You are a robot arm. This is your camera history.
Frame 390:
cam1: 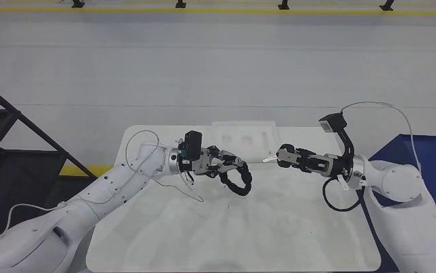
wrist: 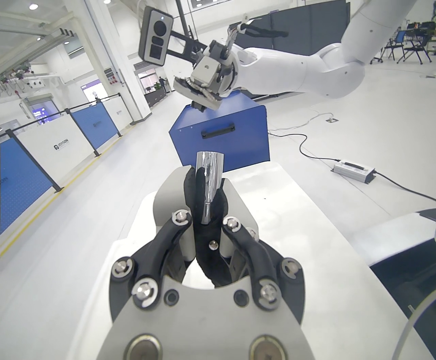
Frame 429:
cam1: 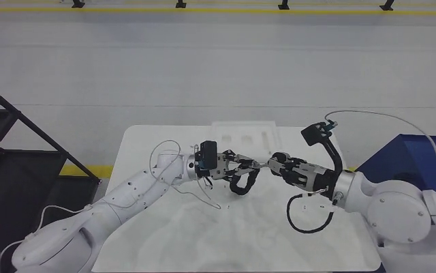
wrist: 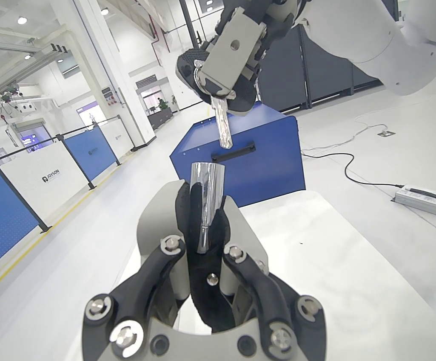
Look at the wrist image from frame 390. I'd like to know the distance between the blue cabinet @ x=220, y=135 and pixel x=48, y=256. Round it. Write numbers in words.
Seven feet

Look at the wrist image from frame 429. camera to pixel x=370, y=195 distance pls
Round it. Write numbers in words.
Five feet

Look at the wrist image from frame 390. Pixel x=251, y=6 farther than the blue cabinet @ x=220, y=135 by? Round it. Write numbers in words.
Twelve feet

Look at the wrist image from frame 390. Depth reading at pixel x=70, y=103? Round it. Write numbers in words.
Sixteen feet

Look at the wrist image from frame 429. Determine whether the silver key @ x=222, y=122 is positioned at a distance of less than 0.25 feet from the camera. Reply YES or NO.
NO

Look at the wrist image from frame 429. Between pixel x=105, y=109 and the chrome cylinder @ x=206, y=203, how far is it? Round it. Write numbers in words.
Twenty feet

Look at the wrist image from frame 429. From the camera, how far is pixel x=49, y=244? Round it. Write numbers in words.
Eight feet

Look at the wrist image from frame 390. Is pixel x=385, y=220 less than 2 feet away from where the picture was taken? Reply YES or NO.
NO

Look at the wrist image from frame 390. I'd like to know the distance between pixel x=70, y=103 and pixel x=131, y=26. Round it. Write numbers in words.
Eleven feet

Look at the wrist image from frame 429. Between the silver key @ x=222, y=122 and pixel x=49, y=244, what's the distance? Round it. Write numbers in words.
Ten feet

